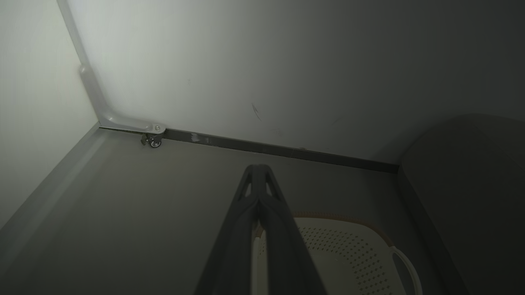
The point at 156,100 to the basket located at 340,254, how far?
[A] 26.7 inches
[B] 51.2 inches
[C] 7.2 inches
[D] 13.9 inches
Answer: A
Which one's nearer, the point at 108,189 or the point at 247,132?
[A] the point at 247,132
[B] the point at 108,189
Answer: B
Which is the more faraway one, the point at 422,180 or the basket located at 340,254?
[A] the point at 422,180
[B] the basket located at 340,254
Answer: A
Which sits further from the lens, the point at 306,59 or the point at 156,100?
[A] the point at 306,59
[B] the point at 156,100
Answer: B
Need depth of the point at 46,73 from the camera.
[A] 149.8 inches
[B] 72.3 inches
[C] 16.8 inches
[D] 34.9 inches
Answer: C
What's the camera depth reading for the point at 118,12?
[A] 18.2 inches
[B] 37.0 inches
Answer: A
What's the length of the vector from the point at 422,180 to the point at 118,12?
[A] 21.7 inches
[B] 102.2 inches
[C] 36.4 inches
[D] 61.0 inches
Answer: C
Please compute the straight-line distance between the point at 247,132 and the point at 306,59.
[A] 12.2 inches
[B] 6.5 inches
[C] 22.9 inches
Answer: A
